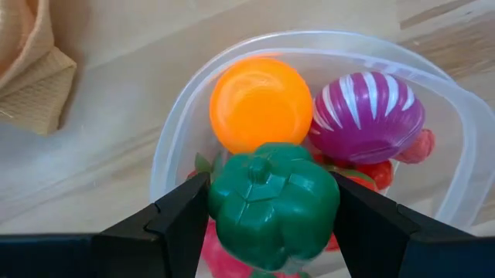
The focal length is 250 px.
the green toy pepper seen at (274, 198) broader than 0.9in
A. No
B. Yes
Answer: B. Yes
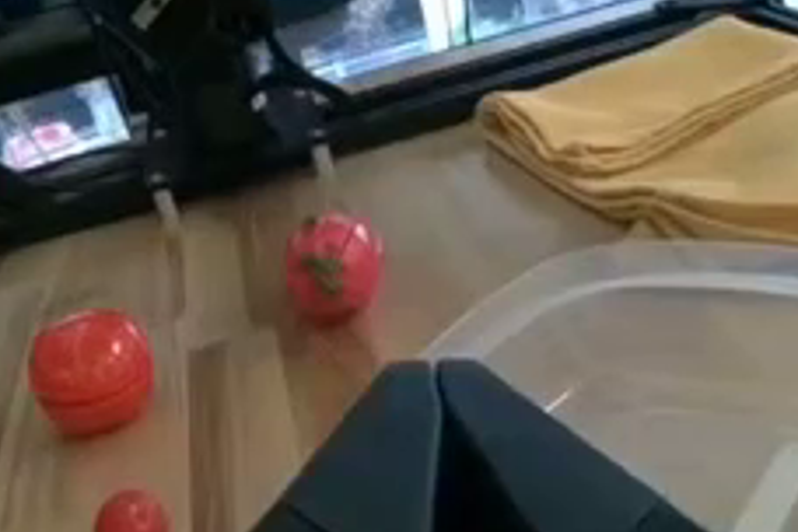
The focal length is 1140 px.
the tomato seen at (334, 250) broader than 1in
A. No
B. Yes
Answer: B. Yes
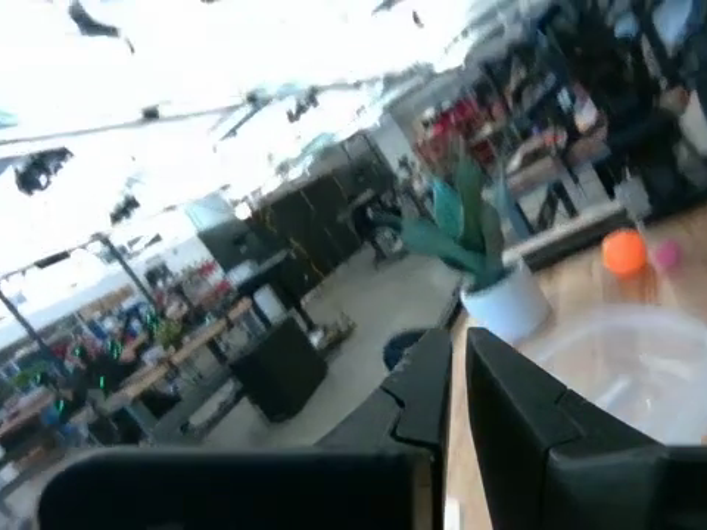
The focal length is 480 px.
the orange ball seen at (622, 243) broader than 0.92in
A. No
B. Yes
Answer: B. Yes
